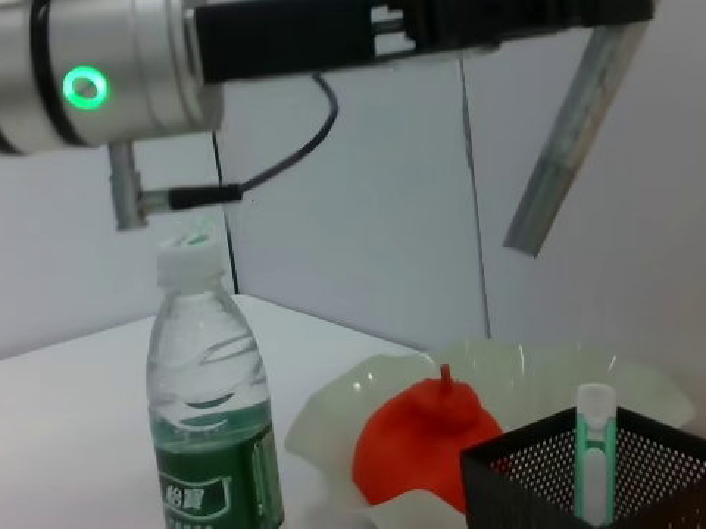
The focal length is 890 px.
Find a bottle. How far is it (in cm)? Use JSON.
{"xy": [209, 410], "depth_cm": 42.6}
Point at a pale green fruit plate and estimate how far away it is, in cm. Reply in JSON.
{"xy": [543, 363], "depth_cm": 58.2}
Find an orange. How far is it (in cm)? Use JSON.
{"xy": [421, 441], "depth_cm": 47.8}
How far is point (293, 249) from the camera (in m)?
0.903
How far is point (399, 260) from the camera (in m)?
0.764
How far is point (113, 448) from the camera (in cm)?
64.0
